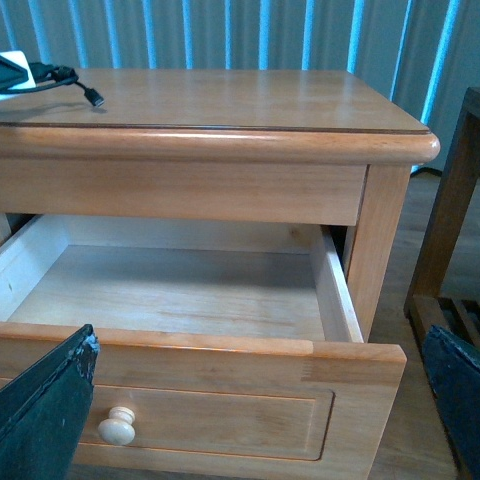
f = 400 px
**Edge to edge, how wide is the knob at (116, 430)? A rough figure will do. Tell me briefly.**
The knob at (116, 430): about 2 cm.

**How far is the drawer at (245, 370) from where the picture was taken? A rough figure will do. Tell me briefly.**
25 cm from the camera.

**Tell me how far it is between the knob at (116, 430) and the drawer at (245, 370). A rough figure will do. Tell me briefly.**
It's about 10 cm.

